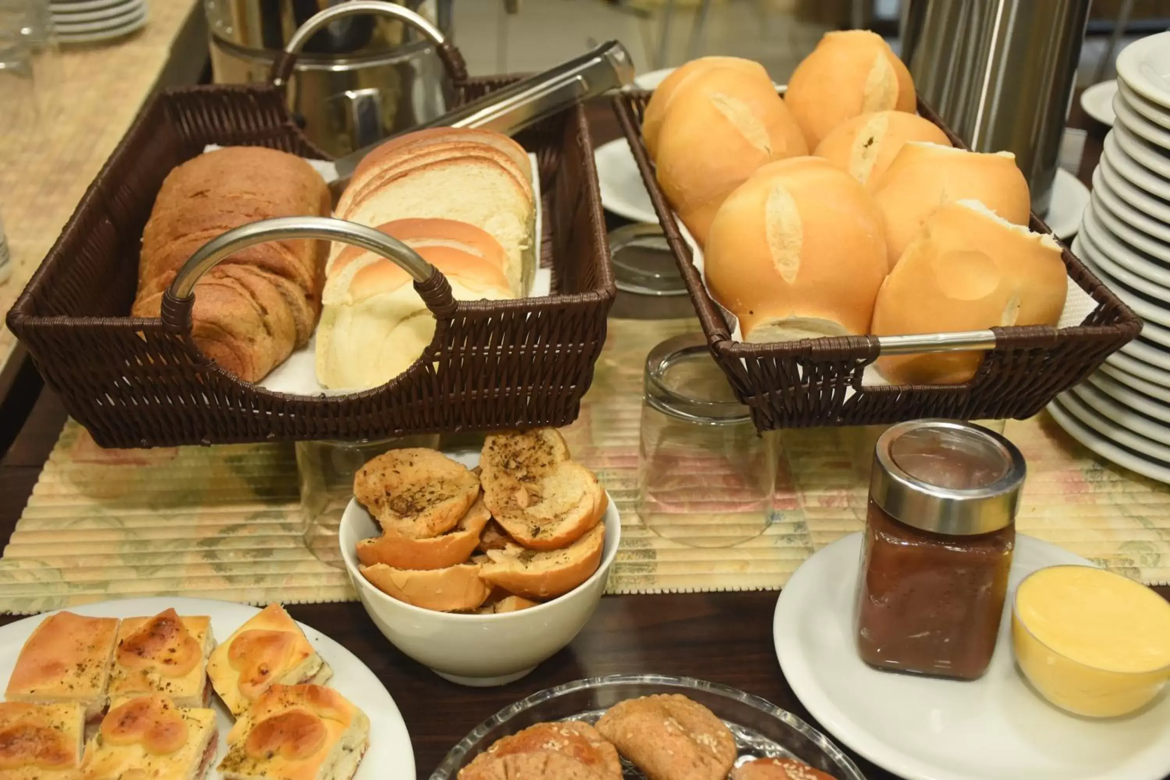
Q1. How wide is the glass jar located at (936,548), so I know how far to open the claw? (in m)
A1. 0.068m

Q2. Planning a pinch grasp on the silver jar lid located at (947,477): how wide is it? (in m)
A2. 0.069m

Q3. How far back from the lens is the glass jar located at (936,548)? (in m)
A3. 0.734m

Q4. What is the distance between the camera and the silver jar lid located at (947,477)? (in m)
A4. 0.743m

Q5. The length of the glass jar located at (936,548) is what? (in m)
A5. 0.117m

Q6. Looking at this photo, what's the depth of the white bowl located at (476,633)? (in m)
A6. 0.743m

